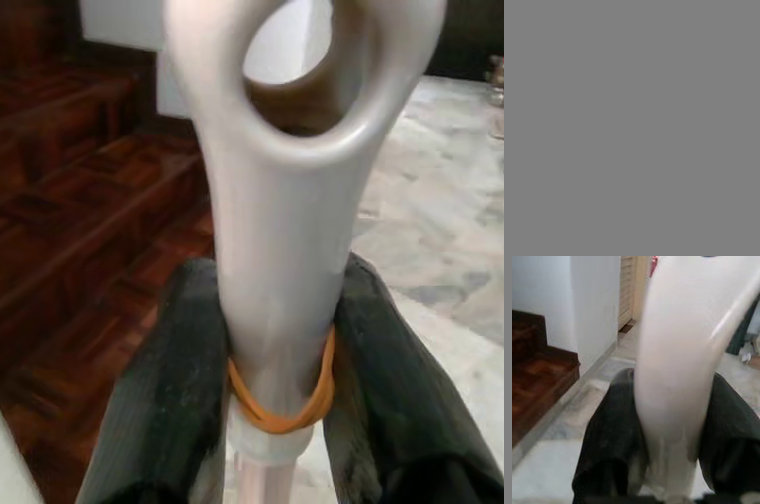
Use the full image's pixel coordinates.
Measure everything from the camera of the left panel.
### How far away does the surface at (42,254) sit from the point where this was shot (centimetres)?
About 80.6 centimetres.

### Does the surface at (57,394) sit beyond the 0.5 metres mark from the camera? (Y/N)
Y.

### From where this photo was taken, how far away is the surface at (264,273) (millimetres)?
About 63 millimetres.

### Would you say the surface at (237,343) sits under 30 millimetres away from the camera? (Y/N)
N.

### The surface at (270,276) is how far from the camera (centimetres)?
About 6.3 centimetres.

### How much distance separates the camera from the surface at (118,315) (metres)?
About 0.891 metres.

